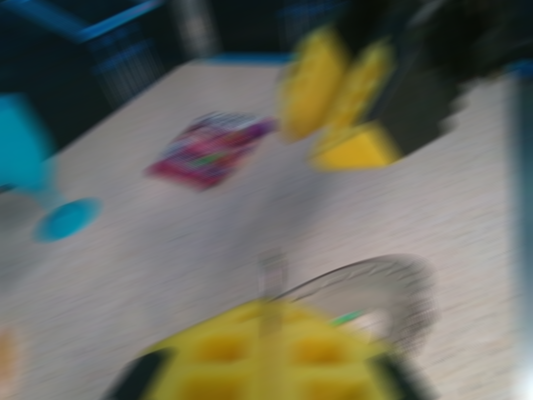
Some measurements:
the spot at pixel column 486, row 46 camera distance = 13.8cm
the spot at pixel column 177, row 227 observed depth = 40.6cm
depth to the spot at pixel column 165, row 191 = 46.2cm
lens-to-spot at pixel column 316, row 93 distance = 19.6cm
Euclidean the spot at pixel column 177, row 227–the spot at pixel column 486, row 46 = 35.3cm
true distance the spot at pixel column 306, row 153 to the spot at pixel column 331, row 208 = 11.6cm
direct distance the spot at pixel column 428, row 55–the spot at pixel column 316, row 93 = 6.7cm
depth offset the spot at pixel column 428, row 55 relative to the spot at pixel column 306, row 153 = -32.5cm
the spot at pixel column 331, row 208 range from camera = 38.5cm
